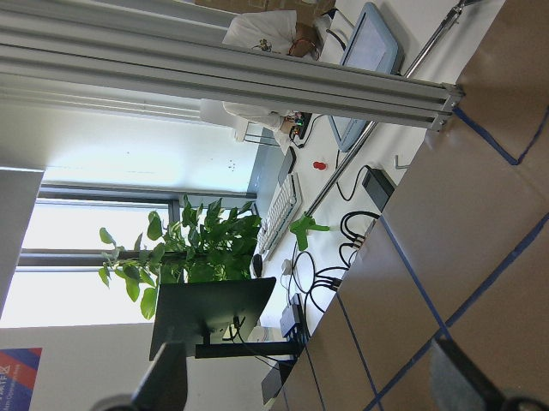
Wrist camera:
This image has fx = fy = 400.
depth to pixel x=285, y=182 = 54.5 inches
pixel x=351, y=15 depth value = 41.2 inches
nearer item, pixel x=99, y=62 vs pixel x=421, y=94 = Pixel x=99, y=62
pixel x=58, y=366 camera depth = 91.5 inches
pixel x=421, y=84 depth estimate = 21.4 inches
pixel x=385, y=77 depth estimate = 20.7 inches
